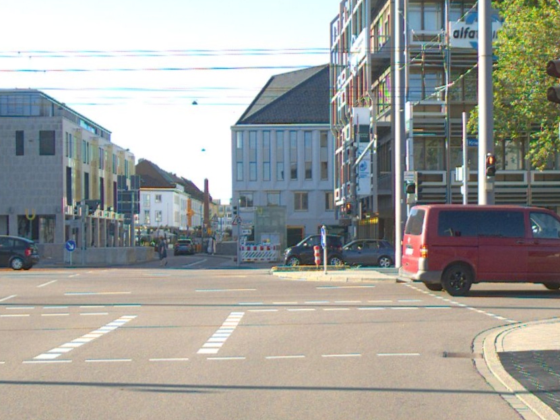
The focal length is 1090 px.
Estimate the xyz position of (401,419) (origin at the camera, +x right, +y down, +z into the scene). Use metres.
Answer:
(0.99, 1.62, 8.73)

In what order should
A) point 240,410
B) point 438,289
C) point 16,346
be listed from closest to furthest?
point 240,410
point 16,346
point 438,289

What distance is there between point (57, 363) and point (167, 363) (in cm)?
123

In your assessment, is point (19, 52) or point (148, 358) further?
point (19, 52)

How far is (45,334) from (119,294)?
895cm

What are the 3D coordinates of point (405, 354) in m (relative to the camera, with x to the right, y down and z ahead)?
(1.53, 1.68, 13.21)

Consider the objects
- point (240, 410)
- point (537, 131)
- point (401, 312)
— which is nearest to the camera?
point (240, 410)

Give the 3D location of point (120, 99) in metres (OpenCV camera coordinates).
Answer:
(-5.30, -3.52, 36.91)

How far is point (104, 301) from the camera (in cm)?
2366

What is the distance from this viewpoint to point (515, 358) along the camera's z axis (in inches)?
502

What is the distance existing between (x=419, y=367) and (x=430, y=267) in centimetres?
1240

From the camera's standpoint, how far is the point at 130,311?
20401 millimetres

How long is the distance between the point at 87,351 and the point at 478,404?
19.5 ft

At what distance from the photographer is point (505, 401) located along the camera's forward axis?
954 cm

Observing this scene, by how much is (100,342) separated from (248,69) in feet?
75.9

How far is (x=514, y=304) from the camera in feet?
71.1

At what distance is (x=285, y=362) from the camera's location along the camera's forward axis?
12.6m

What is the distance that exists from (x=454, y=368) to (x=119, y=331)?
656 centimetres

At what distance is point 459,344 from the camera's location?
561 inches

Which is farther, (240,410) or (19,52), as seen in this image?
(19,52)

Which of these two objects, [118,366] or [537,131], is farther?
[537,131]

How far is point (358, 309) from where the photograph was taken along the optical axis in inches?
803

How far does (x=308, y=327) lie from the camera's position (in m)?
17.0
